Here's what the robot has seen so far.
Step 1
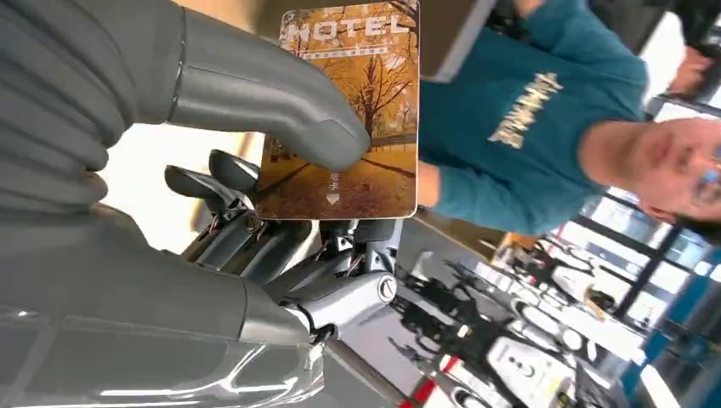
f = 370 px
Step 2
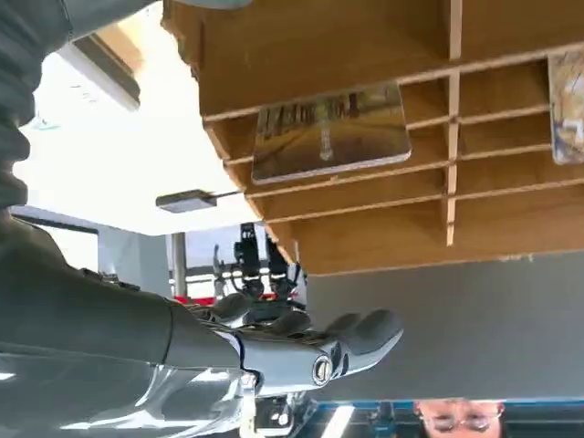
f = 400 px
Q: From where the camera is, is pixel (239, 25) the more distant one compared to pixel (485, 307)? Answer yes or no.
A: No.
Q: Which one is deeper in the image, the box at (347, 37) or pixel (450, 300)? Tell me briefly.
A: Pixel (450, 300), by depth.
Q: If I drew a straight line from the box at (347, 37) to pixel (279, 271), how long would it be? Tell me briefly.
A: My estimate is 2.33 m.
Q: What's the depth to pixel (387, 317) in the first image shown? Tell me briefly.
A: I'd estimate 3.36 m.
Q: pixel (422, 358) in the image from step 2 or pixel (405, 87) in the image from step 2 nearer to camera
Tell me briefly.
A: Pixel (405, 87) in the image from step 2 is nearer the lens.
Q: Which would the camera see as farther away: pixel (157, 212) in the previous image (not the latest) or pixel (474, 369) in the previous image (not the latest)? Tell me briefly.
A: The more distant is pixel (474, 369) in the previous image (not the latest).
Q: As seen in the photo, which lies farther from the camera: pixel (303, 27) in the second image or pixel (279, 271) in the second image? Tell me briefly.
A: Pixel (279, 271) in the second image is more distant.
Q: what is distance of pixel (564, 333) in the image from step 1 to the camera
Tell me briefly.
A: 1.89 m.
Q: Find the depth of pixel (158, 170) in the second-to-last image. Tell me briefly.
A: The depth is 0.36 m.
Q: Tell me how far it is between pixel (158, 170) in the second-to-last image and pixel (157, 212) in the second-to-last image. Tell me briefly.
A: I get 0.05 m.
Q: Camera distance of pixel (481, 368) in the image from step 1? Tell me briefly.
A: I'd say 1.88 m.
